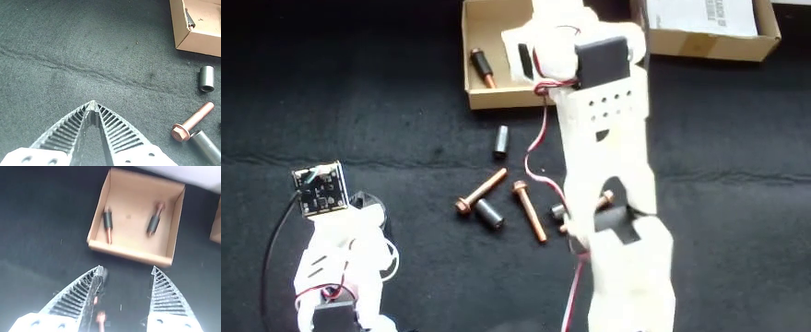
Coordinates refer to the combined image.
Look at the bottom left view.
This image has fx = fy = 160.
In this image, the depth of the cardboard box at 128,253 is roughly eleven inches.
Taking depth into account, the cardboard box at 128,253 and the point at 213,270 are seven inches apart.
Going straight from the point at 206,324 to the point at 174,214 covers nine inches.
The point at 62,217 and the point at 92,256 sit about five inches from each other.
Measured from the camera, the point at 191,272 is twelve inches away.
